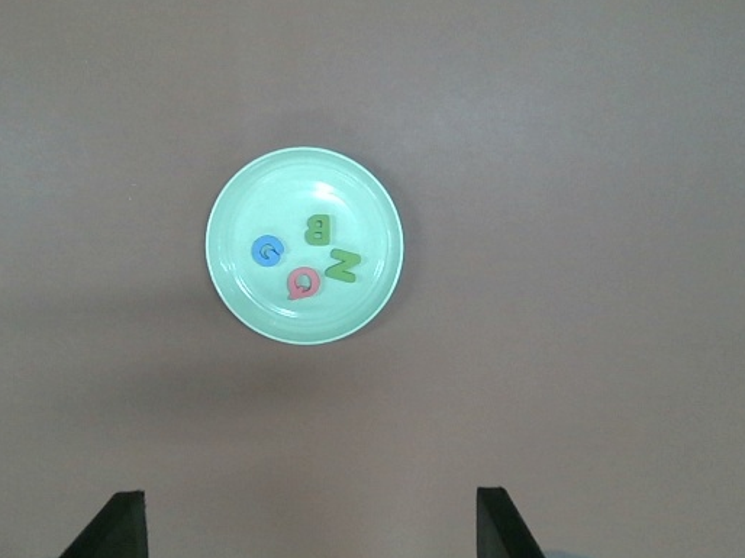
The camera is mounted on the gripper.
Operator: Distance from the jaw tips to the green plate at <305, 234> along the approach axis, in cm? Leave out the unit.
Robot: 42.9
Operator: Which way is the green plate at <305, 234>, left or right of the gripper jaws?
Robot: left
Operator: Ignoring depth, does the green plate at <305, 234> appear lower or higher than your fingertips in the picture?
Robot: higher
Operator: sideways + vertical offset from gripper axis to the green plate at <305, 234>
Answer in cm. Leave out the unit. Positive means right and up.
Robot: (-3.0, 7.4)
